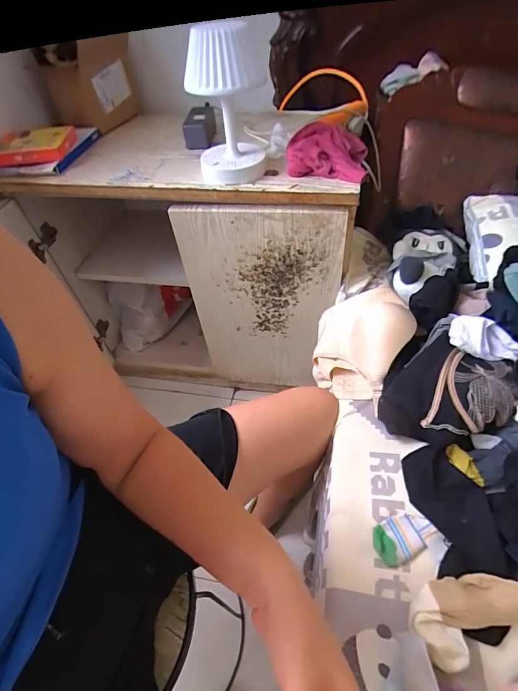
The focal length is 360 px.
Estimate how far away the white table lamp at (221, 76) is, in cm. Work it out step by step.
Endpoints: (225, 19), (224, 185)
Actual size ≈ 29.2 cm
Apparent size = √((225 − 224)² + (185 − 19)²) = 166 px
Depth = focal length × actual size / apparent size = 360 × 29.2 / 166 = 63.3 cm
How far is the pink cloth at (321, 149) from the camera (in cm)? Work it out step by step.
Endpoints: (285, 152), (367, 152)
Actual size ≈ 15.7 cm
Apparent size = 367 − 285 = 82 px
Depth = focal length × actual size / apparent size = 360 × 15.7 / 82 = 68.9 cm
